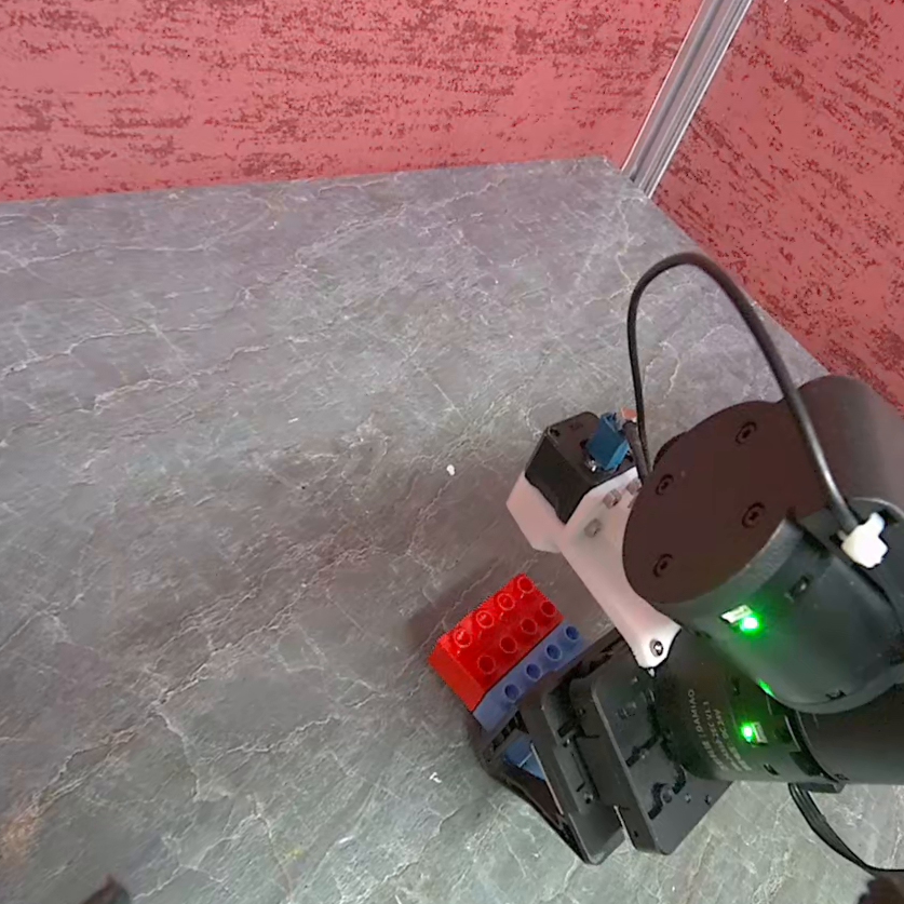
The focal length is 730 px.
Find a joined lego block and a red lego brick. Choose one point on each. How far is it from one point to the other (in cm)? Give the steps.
Joined lego block: pixel (490, 710), depth ≈ 33.2 cm
Red lego brick: pixel (504, 629), depth ≈ 35.3 cm
Offset across the image ≈ 3.2 cm
Depth offset = 35.3 − 33.2 = 2.1 cm
Distance = √(offset across the image² + depth offset²) = √(3.2² + 2.1²) = 3.8 cm
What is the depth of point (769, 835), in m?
0.38
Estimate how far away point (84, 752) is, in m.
0.29
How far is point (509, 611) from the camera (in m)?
0.36
